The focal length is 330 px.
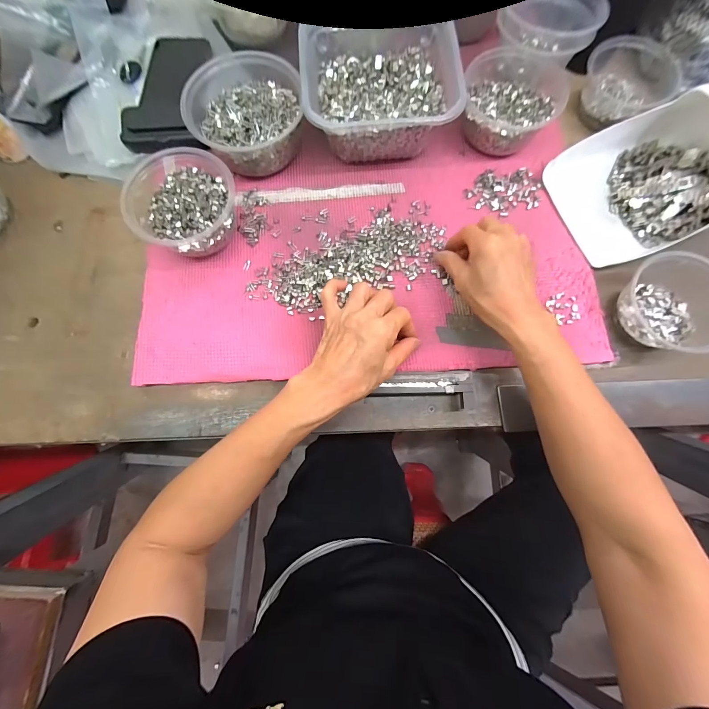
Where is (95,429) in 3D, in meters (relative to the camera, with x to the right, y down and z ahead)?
(-0.283, 0.082, 0.357)

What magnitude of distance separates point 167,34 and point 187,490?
60.3cm

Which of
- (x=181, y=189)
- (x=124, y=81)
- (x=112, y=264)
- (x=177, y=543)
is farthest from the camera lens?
(x=124, y=81)

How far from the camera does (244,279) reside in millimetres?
385

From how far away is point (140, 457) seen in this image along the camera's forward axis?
0.88m

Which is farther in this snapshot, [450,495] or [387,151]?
[450,495]

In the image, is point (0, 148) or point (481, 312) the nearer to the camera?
point (481, 312)

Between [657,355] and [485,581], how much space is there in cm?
39.2

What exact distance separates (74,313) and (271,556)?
1.391 ft

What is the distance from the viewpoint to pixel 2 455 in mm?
910

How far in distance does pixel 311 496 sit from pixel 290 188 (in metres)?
0.47

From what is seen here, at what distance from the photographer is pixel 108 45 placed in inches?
17.61

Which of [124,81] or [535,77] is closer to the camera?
[535,77]

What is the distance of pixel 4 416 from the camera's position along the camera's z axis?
361mm

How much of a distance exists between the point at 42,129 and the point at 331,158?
0.39 metres

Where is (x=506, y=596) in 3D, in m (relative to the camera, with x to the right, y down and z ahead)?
(0.220, 0.351, 0.475)

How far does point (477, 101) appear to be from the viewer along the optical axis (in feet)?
1.32

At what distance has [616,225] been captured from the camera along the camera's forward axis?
1.301ft

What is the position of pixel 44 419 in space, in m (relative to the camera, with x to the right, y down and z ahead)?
(-0.339, 0.071, 0.358)

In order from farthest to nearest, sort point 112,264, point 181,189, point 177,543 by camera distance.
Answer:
1. point 112,264
2. point 181,189
3. point 177,543

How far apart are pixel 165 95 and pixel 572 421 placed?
0.61m

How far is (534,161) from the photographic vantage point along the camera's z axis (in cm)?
41.5

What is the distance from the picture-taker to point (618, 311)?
36.8 cm
